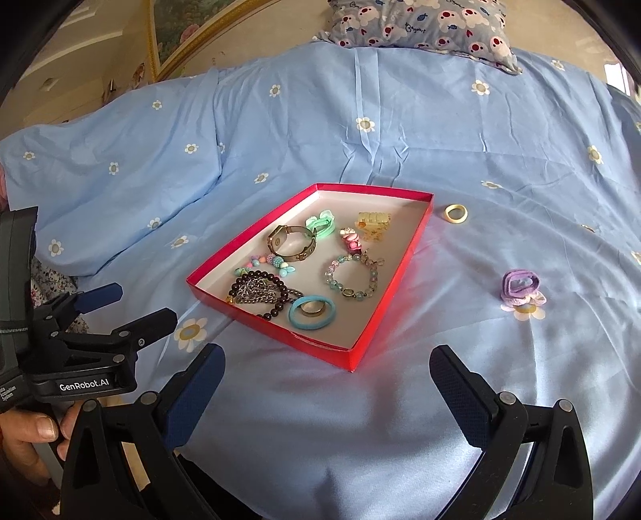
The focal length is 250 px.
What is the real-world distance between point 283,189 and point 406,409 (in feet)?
1.807

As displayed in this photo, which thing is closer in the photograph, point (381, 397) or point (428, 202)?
point (381, 397)

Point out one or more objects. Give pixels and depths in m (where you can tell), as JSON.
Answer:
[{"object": "red tray", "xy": [363, 344], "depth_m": 0.165}, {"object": "purple hair tie", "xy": [520, 289]}]

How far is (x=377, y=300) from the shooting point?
8.46 inches

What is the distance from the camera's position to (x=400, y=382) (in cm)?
14.4

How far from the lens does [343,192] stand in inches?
15.96

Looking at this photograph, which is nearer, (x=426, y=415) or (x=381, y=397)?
(x=426, y=415)

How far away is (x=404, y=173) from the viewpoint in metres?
0.472

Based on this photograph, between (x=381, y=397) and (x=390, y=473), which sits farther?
(x=381, y=397)

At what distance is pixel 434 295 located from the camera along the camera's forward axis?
203mm

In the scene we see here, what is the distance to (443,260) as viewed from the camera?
9.63 inches

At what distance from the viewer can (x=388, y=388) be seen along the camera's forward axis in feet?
0.470

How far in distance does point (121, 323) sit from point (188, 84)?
100.3 cm

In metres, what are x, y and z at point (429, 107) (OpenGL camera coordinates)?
(0.250, 0.405, -0.455)

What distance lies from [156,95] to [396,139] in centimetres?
93.9

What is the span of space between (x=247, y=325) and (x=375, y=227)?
0.183 m

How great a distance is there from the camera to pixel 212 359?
91 millimetres

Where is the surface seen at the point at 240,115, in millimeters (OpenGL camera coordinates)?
(-294, 550, -682)
